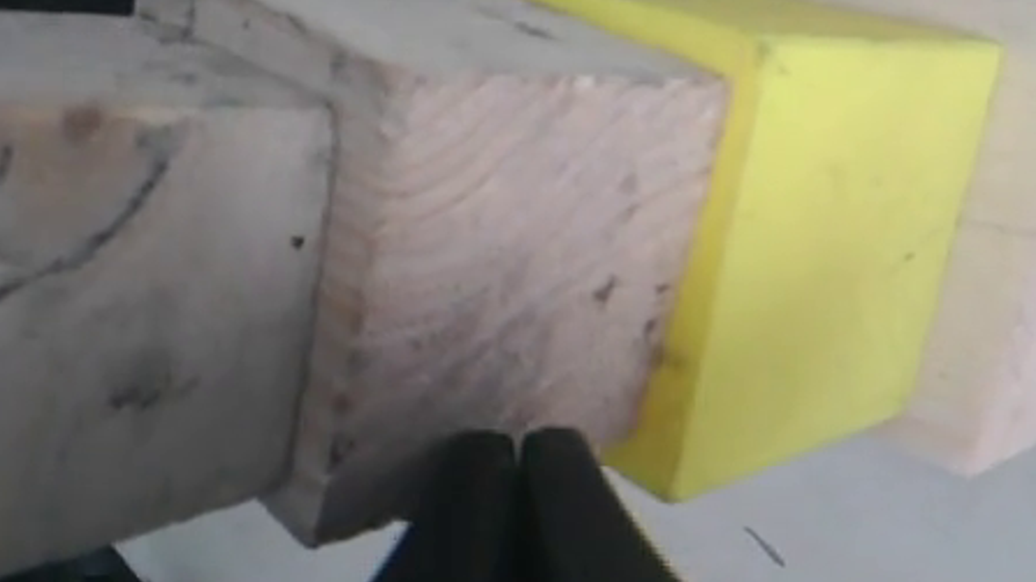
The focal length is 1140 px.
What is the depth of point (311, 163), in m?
0.10
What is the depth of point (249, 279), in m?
0.10
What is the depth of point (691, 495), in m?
0.14
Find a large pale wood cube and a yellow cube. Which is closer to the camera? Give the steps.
Large pale wood cube: at (47, 221), depth ≈ 8.3 cm
Yellow cube: at (814, 277), depth ≈ 14.8 cm
Depths: 8.3 < 14.8
Closer to the camera: large pale wood cube
